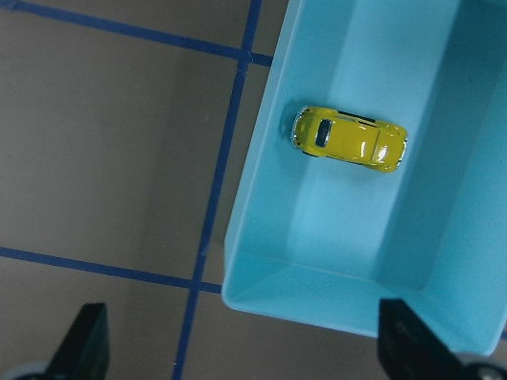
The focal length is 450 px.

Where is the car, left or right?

right

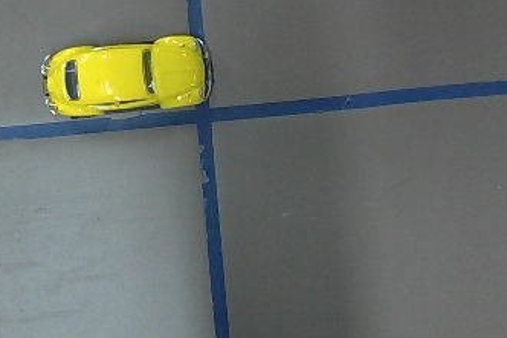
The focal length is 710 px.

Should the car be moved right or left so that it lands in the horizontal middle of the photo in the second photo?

right

